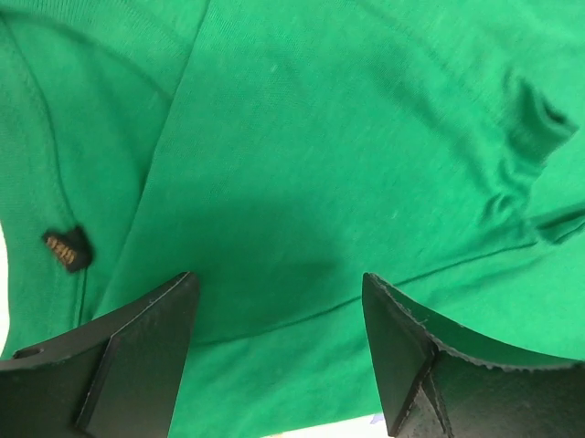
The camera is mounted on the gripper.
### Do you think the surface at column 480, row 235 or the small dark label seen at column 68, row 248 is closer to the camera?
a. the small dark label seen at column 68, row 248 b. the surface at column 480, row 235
a. the small dark label seen at column 68, row 248

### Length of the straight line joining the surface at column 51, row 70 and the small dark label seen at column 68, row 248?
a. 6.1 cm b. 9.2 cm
a. 6.1 cm

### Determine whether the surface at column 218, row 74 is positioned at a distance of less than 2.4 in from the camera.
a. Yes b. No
b. No

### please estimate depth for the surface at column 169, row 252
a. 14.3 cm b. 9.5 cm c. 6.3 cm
a. 14.3 cm

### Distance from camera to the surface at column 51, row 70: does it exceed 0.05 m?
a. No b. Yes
b. Yes

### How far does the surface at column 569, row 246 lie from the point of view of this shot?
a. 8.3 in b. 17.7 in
a. 8.3 in

